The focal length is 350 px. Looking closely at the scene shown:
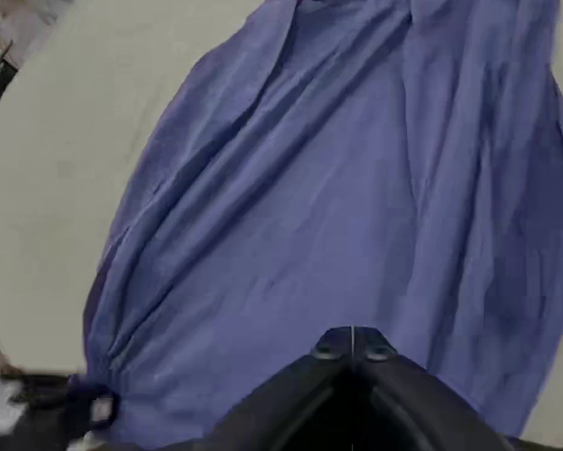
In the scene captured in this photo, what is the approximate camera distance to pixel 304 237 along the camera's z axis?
0.26 m

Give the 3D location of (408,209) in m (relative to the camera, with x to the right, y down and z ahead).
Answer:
(0.089, -0.010, 0.233)

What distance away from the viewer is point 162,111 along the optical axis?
39.0 cm

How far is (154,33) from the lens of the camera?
1.598ft

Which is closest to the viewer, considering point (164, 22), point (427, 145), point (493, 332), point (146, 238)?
point (493, 332)

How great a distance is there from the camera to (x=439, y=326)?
0.654ft

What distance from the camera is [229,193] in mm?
301

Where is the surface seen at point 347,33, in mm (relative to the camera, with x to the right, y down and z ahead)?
(61, -192, 305)

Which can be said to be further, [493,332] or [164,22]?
[164,22]

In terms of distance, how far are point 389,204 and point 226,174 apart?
0.15m

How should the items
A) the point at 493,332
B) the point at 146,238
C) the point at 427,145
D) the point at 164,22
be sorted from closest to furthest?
the point at 493,332 → the point at 427,145 → the point at 146,238 → the point at 164,22

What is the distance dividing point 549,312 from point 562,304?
1.0cm

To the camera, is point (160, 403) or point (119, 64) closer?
point (160, 403)

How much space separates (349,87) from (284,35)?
106 millimetres

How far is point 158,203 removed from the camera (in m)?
0.31

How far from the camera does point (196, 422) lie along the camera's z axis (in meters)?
0.24

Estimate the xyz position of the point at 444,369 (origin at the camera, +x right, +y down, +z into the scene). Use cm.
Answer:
(9.7, 9.4, 18.9)

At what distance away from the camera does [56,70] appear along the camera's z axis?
25.11 inches

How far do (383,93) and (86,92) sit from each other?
1.645 ft

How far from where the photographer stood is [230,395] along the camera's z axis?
0.783 feet

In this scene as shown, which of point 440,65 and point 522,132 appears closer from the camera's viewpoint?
point 522,132

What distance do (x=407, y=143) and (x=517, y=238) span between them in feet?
0.36

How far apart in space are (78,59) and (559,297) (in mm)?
836
